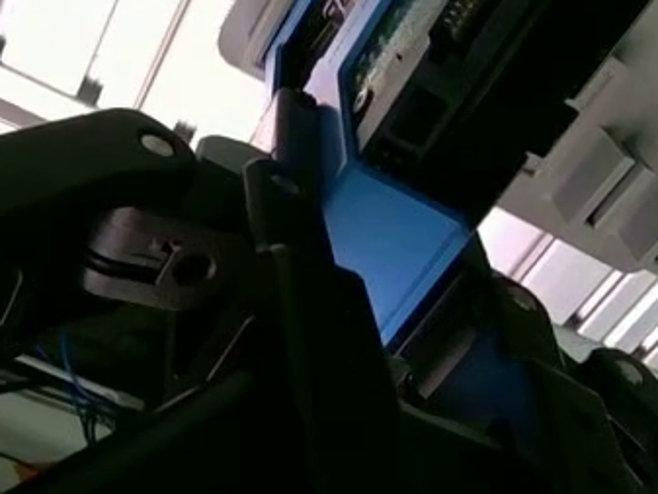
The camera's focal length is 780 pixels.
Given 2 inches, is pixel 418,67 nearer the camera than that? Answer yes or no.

No.

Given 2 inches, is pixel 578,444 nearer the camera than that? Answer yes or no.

No.

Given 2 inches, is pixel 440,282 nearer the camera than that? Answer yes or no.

No.

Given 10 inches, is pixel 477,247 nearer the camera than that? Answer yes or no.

Yes.

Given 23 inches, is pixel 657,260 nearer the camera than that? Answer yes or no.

Yes.

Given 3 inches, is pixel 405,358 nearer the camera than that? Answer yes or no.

No.

